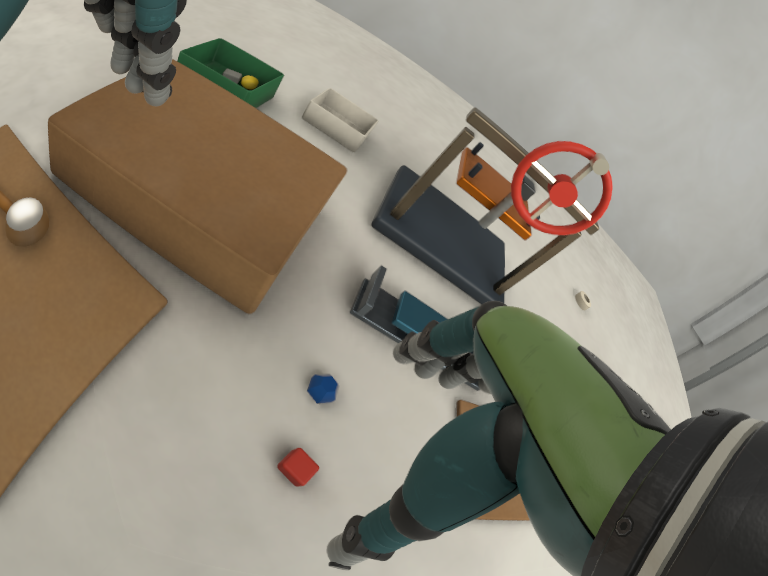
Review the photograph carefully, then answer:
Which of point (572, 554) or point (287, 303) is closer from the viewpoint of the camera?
point (572, 554)

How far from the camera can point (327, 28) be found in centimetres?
81.9

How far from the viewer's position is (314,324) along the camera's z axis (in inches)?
13.78

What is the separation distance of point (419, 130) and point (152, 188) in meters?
0.598

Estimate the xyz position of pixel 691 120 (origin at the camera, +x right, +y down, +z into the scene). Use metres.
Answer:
(1.216, -0.663, 1.037)

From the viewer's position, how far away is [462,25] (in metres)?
1.097

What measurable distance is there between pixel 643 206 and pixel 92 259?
1.805m

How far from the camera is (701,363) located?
5.523 feet

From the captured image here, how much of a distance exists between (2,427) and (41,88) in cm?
40.0

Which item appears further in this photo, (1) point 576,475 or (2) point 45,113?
(2) point 45,113

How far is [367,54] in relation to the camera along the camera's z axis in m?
0.843

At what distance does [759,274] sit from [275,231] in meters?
2.367

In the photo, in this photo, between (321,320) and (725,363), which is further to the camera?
(725,363)

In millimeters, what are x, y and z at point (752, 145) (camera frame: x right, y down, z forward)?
(1568, -606, 970)

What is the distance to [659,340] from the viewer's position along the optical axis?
102.4cm

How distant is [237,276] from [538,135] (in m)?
1.389

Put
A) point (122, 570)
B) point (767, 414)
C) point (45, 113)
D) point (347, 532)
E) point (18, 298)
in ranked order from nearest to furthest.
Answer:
point (347, 532) → point (122, 570) → point (18, 298) → point (45, 113) → point (767, 414)

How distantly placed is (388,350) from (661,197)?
1582mm

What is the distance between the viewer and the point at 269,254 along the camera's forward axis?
0.275 metres

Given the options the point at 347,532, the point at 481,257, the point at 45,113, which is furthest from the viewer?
the point at 481,257

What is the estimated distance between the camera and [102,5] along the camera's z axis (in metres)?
0.106

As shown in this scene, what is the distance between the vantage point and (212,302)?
0.990 ft

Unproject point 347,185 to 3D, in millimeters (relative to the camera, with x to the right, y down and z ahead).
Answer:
(-49, -137, 491)
